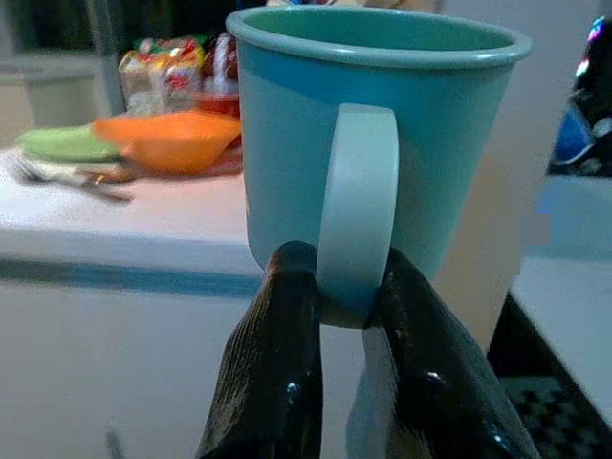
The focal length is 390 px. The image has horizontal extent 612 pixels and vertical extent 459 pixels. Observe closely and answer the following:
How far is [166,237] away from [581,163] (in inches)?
39.22

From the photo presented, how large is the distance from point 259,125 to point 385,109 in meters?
0.04

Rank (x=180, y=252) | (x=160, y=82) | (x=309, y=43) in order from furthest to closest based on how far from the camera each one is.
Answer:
(x=160, y=82) > (x=180, y=252) > (x=309, y=43)

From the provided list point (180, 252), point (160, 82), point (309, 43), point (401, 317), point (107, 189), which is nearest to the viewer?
point (401, 317)

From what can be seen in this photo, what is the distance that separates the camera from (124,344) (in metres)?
0.42

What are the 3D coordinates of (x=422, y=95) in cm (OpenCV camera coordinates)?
(2.7, -3.0, 8.8)

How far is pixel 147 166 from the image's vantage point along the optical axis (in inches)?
19.20

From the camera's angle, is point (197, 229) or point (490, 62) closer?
point (490, 62)

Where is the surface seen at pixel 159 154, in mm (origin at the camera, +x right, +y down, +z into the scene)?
(-172, -83, 453)

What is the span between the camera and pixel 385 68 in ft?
0.28

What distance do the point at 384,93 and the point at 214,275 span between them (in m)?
0.31

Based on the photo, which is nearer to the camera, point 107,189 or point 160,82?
point 107,189

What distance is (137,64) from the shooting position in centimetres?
71.7

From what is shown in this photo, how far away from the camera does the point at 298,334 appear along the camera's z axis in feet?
0.20

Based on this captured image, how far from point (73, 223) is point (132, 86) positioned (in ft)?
1.48

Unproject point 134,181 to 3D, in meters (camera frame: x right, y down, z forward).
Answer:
(-0.208, -0.053, 0.468)

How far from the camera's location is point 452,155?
10.5 cm

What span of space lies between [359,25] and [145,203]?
1.055 feet

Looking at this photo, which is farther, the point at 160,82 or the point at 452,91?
the point at 160,82

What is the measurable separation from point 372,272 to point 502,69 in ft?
0.21

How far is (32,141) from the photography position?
1.891 feet

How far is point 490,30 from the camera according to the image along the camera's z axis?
126 millimetres

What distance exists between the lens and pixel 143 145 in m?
0.44
